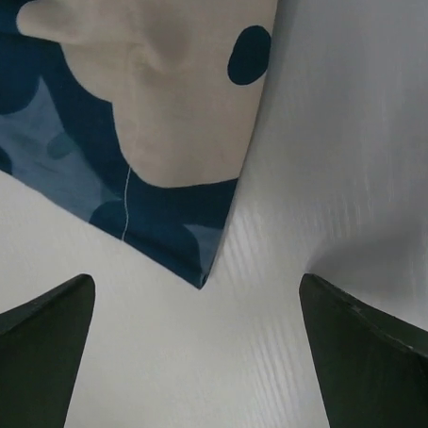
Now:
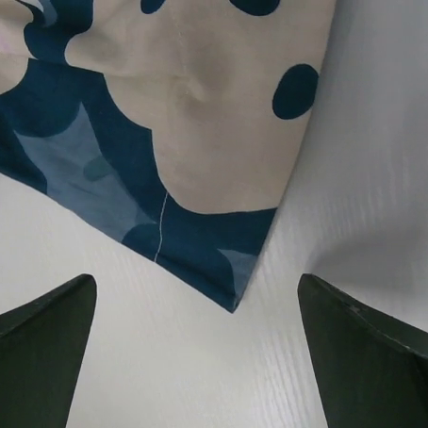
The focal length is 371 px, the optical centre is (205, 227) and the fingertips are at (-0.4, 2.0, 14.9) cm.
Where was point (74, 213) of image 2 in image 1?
[42, 194]
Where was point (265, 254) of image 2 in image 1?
[230, 228]
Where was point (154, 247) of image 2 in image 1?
[120, 226]
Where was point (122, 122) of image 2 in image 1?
[82, 95]
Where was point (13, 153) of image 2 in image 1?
out of view
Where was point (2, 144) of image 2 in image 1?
out of view
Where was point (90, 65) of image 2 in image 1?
[44, 33]
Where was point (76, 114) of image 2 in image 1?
[37, 89]
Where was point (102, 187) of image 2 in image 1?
[66, 164]
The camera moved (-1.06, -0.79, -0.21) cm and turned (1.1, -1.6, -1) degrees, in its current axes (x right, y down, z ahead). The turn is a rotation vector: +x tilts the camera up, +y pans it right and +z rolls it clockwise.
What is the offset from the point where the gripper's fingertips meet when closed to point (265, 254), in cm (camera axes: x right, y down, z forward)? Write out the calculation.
Match in image 1: (230, 228)
Lens distortion: small
Corrected for the turn = (230, 228) rotated by (-1.1, 1.6, 1) degrees = (240, 236)
Parallax in x = 240 − 265 = -25 px
Pixels from centre = 240 − 205 = 35 px
Depth = (focal length × move right − pixels from centre × move ahead) / parallax = (371 × (-1.06) − 35 × (-0.21)) / (-25) = (-393.26 − (-7.35)) / (-25) = -385.91 / (-25) = 15.4 cm
Right of the camera = (x − centre x) × depth / focal length = (265 − 205) × 15.4 / 371 = 2.5 cm
Down from the camera = (y − centre y) × depth / focal length = (254 − 227) × 15.4 / 371 = 1.1 cm
From the fingertips = (right, down, depth) − fingertips = (2.5, 1.1, 15.4) − (-0.4, 2.0, 14.9) = (2.9, -0.9, 0.5) cm
Between the fingers? maybe
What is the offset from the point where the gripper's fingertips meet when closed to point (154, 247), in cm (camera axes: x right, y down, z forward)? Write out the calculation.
Match in image 1: (120, 226)
Lens distortion: small
Corrected for the turn = (120, 226) rotated by (-1.1, 1.6, 1) degrees = (131, 232)
Parallax in x = 131 − 154 = -23 px
Pixels from centre = 131 − 205 = -74 px
Depth = (focal length × move right − pixels from centre × move ahead) / parallax = (371 × (-1.06) − (-74) × (-0.21)) / (-23) = (-393.26 − 15.54) / (-23) = -408.8 / (-23) = 17.8 cm
Right of the camera = (x − centre x) × depth / focal length = (154 − 205) × 17.8 / 371 = -2.4 cm
Down from the camera = (y − centre y) × depth / focal length = (247 − 227) × 17.8 / 371 = 1.0 cm
From the fingertips = (right, down, depth) − fingertips = (-2.4, 1.0, 17.8) − (-0.4, 2.0, 14.9) = (-2.0, -1.0, 2.9) cm
Between the fingers? no
